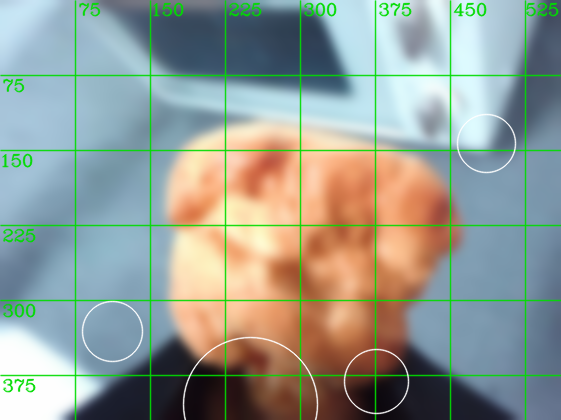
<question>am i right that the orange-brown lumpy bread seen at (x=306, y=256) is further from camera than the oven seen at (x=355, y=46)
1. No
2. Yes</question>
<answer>1. No</answer>
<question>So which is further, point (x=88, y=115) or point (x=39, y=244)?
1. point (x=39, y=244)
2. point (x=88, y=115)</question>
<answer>2. point (x=88, y=115)</answer>
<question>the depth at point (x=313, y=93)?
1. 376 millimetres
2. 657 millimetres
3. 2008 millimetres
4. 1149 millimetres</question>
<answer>1. 376 millimetres</answer>
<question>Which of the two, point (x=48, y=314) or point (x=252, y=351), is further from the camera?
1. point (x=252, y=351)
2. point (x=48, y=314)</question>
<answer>2. point (x=48, y=314)</answer>
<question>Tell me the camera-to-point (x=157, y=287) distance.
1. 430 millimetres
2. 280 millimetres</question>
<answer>1. 430 millimetres</answer>
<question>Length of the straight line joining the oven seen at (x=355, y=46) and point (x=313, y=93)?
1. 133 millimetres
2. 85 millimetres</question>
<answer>2. 85 millimetres</answer>
